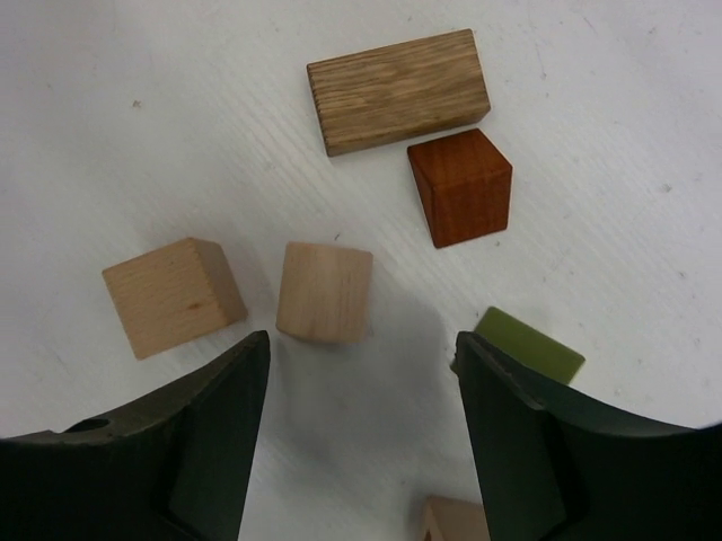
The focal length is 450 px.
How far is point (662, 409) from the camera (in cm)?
16.7
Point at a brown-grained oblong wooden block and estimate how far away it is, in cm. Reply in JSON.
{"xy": [399, 90], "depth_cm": 14.0}
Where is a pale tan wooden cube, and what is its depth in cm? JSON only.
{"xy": [325, 291], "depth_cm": 14.1}
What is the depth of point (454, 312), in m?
0.161
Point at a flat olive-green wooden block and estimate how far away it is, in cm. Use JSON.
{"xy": [528, 347], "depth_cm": 15.4}
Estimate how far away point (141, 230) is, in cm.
15.2
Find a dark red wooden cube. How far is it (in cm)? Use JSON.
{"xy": [460, 186], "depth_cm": 14.7}
